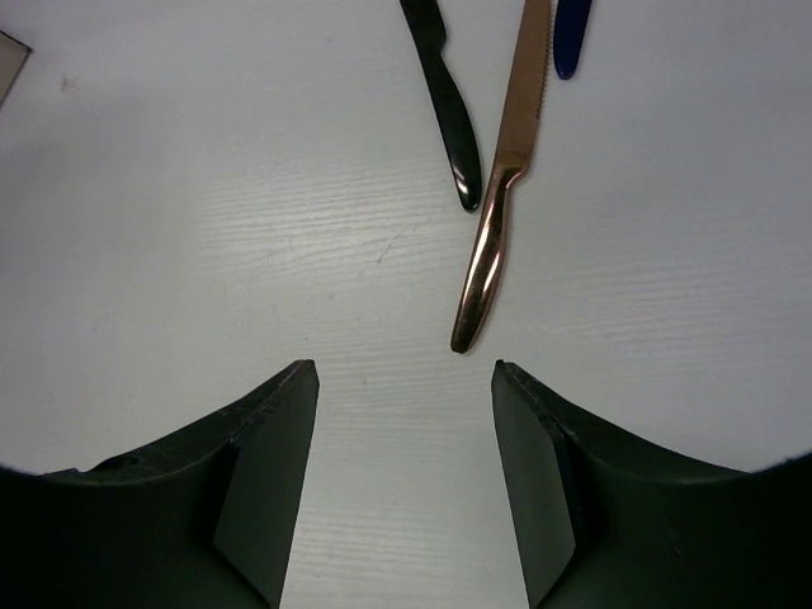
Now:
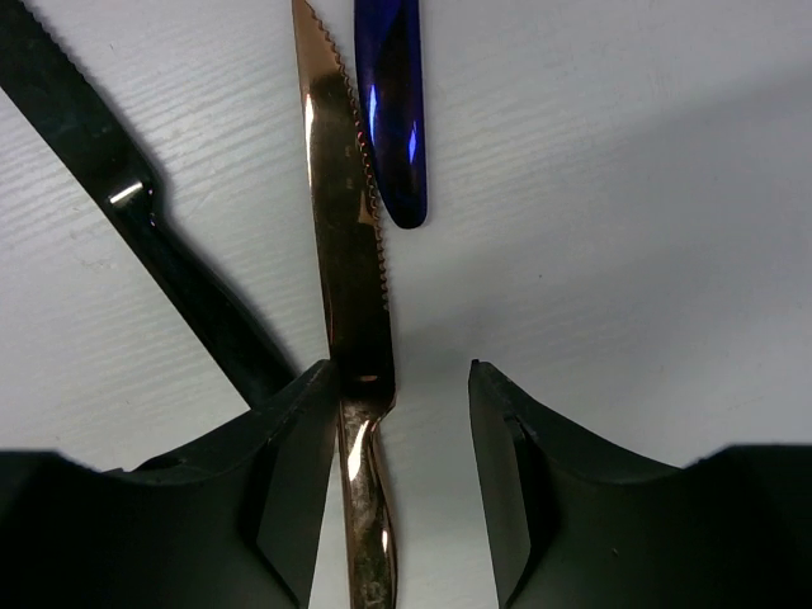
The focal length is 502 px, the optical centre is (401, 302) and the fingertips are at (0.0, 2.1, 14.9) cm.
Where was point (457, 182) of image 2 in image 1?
[596, 62]
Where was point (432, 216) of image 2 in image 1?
[576, 76]
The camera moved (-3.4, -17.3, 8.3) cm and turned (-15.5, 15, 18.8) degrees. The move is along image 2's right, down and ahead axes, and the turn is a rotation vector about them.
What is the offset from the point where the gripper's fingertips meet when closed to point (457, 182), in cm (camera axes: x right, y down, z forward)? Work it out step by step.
Same point in image 1: (596, 62)
Lens distortion: small
Without the rotation = (596, 62) rotated by (15.5, -15, -18.8) degrees = (358, -155)
Parallax in y = -155 − 182 = -337 px
Pixels from centre = -155 − 302 = -457 px
Depth = (focal length × move down − pixels from centre × move ahead) ÷ parallax = (502 × (-17.3) − (-457) × 8.3) ÷ (-337) = (-8684.6 − (-3793.1)) ÷ (-337) = -4891.5 ÷ (-337) = 14.5 cm
Right of the camera = (x − centre x) × depth ÷ focal length = (457 − 401) × 14.5 ÷ 502 = 1.6 cm
Down from the camera = (y − centre y) × depth ÷ focal length = (182 − 302) × 14.5 ÷ 502 = -3.5 cm
From the fingertips = (right, down, depth) − fingertips = (1.6, -3.5, 14.5) − (0.0, 2.1, 14.9) = (1.6, -5.6, -0.4) cm
Is that point where the fingertips would close? no
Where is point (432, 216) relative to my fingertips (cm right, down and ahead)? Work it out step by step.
Same point in image 1: (576, 76)
Lens distortion: small
Without the rotation = (576, 76) rotated by (15.5, -15, -18.8) degrees = (342, -132)
Parallax in y = -132 − 216 = -348 px
Pixels from centre = -132 − 302 = -434 px
Depth = (focal length × move down − pixels from centre × move ahead) ÷ parallax = (502 × (-17.3) − (-434) × 8.3) ÷ (-348) = (-8684.6 − (-3602.2)) ÷ (-348) = -5082.4 ÷ (-348) = 14.6 cm
Right of the camera = (x − centre x) × depth ÷ focal length = (432 − 401) × 14.6 ÷ 502 = 0.9 cm
Down from the camera = (y − centre y) × depth ÷ focal length = (216 − 302) × 14.6 ÷ 502 = -2.5 cm
From the fingertips = (right, down, depth) − fingertips = (0.9, -2.5, 14.6) − (0.0, 2.1, 14.9) = (0.9, -4.6, -0.3) cm
Is that point where the fingertips would close? no
